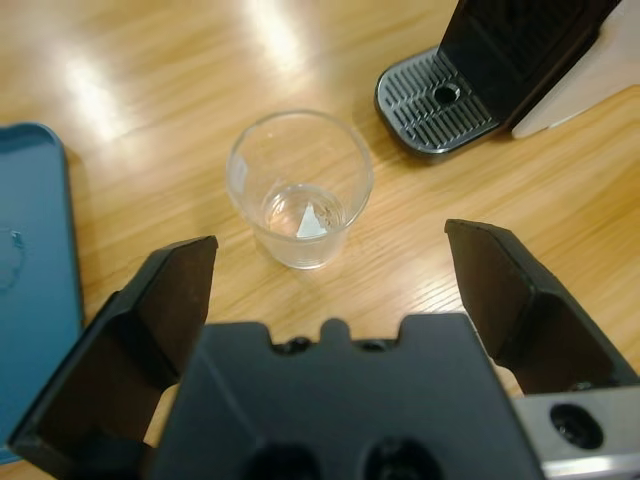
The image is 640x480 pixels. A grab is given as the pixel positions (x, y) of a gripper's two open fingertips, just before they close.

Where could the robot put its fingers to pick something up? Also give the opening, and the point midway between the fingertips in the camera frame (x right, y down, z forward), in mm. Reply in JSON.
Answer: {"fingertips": [[327, 193], [371, 260]], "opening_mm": 55, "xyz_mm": [15, -22, 196]}

